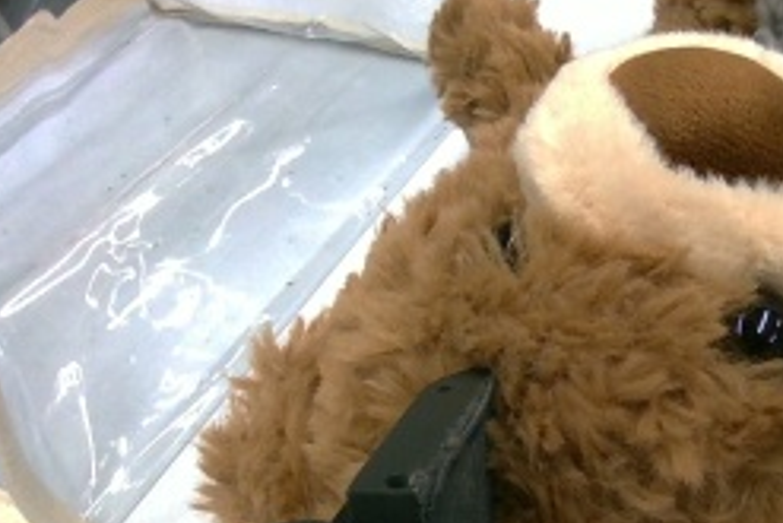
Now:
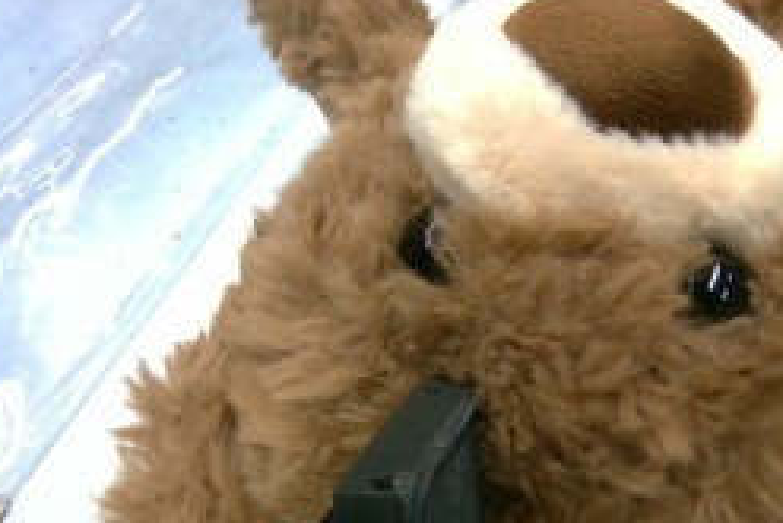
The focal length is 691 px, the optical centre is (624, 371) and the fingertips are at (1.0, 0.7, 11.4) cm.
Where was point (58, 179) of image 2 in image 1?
[186, 223]
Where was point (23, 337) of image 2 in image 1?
[139, 371]
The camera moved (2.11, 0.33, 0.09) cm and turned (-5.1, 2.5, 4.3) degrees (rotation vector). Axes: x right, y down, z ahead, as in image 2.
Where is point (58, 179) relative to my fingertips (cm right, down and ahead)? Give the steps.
Match in image 1: (186, 223)
Lens distortion: small
With the camera's turn undone = (186, 223) rotated by (5.1, -2.5, -4.3) degrees = (119, 188)
Shift in x = 119 - 58 = 61 px
Pixels from centre = 119 - 624 = -505 px
Depth = (focal length · move right - pixels from centre · move ahead) / shift = (691 · 2.11 - (-505) · 0.09) / 61 = (1458.01 - (-45.45)) / 61 = 1503.46 / 61 = 24.6 cm
Right of the camera ≈ -20.4 cm
Down from the camera ≈ -6.9 cm
From the fingertips = (right, down, depth) - fingertips = (-20.4, -6.9, 24.6) - (1.0, 0.7, 11.4) = (-21.4, -7.6, 13.2) cm
Is that point where the fingertips would close? no
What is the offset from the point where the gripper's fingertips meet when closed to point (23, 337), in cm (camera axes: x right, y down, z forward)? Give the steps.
Match in image 1: (139, 371)
Lens distortion: small
With the camera's turn undone = (139, 371) rotated by (5.1, -2.5, -4.3) degrees = (91, 347)
Shift in x = 91 - 23 = 68 px
Pixels from centre = 91 - 624 = -533 px
Depth = (focal length · move right - pixels from centre · move ahead) / shift = (691 · 2.11 - (-533) · 0.09) / 68 = (1458.01 - (-47.97)) / 68 = 1505.98 / 68 = 22.1 cm
Right of the camera ≈ -19.5 cm
Down from the camera ≈ -1.1 cm
From the fingertips = (right, down, depth) - fingertips = (-19.5, -1.1, 22.1) - (1.0, 0.7, 11.4) = (-20.5, -1.8, 10.7) cm
Is that point where the fingertips would close? no
